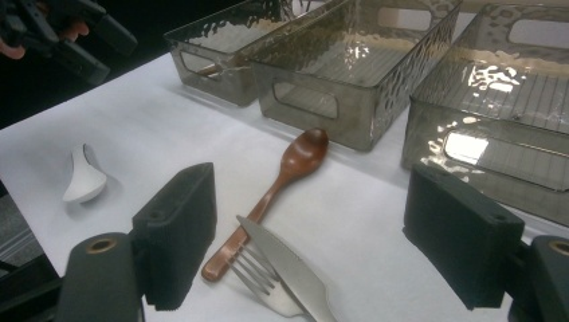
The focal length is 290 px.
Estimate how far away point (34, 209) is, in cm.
30.4
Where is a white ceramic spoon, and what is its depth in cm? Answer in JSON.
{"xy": [86, 187], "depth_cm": 30.3}
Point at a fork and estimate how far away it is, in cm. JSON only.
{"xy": [250, 264], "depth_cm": 22.5}
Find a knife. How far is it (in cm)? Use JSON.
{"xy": [306, 287], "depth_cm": 20.1}
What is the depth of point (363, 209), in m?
0.25
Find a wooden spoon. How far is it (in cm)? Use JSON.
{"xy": [305, 153], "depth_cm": 28.9}
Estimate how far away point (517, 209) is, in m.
0.23
